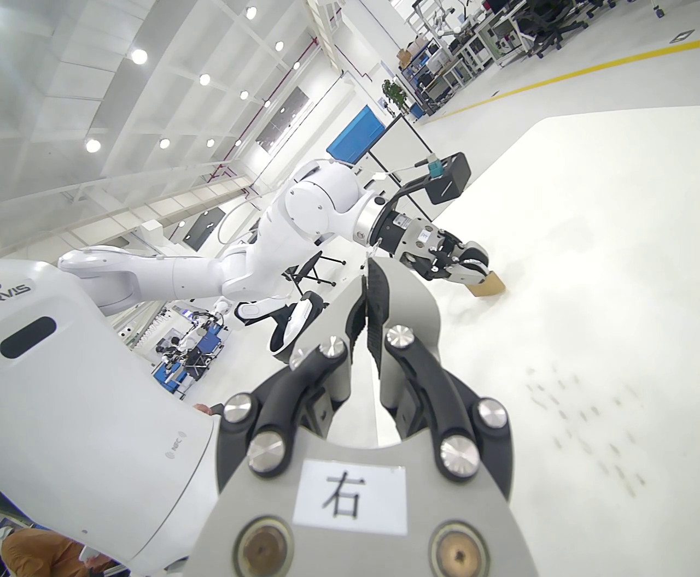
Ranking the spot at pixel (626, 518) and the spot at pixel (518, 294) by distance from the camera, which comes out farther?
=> The spot at pixel (518, 294).
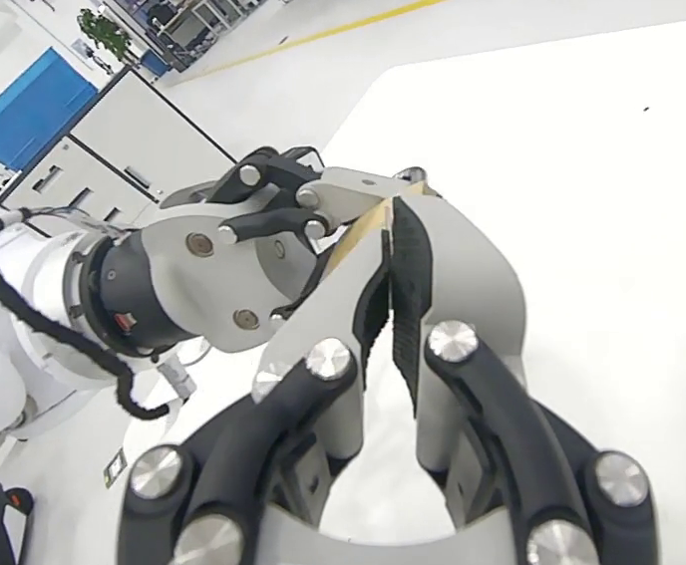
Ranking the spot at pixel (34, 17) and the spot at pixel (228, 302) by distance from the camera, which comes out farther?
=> The spot at pixel (34, 17).
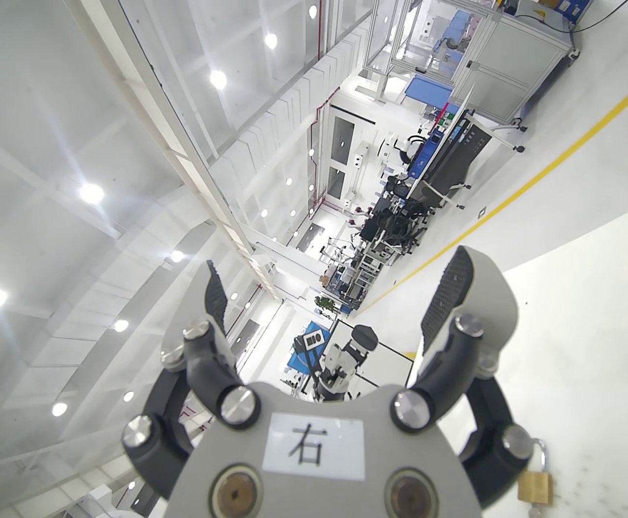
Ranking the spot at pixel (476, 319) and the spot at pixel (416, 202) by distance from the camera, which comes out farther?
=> The spot at pixel (416, 202).
